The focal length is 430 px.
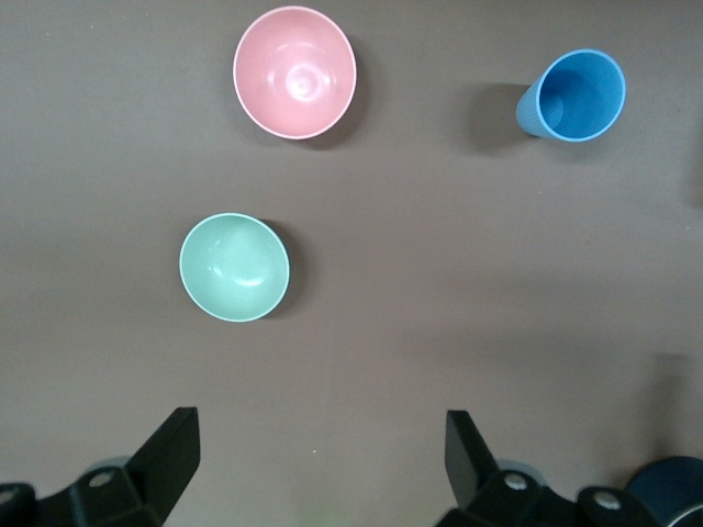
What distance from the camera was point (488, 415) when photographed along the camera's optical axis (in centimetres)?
59.3

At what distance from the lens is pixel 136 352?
1.985 ft

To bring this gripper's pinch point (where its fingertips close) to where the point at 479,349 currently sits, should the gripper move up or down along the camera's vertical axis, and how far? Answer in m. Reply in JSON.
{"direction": "down", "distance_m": 0.054}

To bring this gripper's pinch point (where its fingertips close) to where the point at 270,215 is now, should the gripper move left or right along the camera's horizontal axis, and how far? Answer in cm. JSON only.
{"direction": "left", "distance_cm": 9.7}

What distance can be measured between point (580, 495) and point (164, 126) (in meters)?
0.57

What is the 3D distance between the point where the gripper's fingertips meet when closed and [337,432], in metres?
0.48

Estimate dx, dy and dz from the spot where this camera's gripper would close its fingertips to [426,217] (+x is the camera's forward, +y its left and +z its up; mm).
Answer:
(375, -102, 120)

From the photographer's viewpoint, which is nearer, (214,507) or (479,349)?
(479,349)

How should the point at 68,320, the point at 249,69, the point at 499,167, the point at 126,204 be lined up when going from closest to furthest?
1. the point at 249,69
2. the point at 499,167
3. the point at 126,204
4. the point at 68,320

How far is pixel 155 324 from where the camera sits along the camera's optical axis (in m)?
0.59

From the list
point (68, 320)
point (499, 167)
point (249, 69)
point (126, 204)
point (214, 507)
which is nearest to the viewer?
point (249, 69)

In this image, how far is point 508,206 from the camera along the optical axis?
20.87 inches

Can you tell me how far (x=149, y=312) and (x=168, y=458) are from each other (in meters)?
0.52

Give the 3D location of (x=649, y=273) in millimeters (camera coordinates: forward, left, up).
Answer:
(537, -377, -11)

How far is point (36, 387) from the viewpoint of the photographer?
626 mm

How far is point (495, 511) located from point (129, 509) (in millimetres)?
81

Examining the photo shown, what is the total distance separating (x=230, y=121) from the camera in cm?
52.7

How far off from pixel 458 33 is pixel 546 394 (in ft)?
1.57

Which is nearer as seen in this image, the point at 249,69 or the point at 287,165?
the point at 249,69

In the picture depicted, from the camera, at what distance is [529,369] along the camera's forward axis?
0.57 m

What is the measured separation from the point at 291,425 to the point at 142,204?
0.37m

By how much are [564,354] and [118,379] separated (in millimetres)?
630

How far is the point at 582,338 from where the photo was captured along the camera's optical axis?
561 mm

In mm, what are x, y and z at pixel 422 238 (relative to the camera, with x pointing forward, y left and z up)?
(545, -87, 34)

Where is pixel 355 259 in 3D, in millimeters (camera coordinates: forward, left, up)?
(556, -1, 7)

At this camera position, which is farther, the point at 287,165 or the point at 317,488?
the point at 317,488

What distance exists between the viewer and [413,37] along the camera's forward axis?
494mm
